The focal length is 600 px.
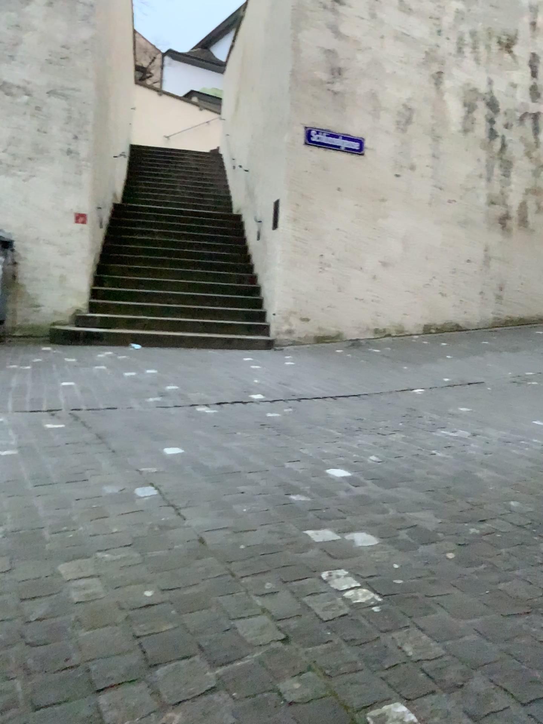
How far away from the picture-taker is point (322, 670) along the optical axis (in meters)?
1.24

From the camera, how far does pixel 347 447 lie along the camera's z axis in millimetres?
3027

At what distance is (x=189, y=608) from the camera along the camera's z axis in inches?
56.5

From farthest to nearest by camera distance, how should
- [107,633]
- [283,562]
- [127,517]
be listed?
[127,517] > [283,562] > [107,633]

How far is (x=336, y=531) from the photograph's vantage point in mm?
1948

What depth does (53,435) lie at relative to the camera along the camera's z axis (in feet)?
9.95

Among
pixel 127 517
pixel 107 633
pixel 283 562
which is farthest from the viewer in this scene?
pixel 127 517

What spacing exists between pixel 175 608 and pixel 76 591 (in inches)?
10.1

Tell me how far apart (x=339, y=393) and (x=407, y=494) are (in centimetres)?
223

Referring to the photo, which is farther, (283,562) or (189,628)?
(283,562)

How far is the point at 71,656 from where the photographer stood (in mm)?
1238

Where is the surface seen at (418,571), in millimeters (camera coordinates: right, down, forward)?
(419, 615, 1705)

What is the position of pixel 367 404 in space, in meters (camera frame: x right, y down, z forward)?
(0.67, 0.35, 4.17)

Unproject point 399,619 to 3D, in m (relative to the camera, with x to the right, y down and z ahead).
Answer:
(0.31, 0.64, 1.45)

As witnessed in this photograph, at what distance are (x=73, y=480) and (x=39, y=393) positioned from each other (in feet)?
6.94

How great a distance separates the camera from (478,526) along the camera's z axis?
206 cm

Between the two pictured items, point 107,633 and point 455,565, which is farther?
point 455,565

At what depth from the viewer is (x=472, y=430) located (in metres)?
3.52

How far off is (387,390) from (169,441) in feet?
7.40

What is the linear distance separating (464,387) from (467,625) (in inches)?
146

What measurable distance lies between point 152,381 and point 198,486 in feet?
8.69

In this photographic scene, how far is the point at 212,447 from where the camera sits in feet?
9.58
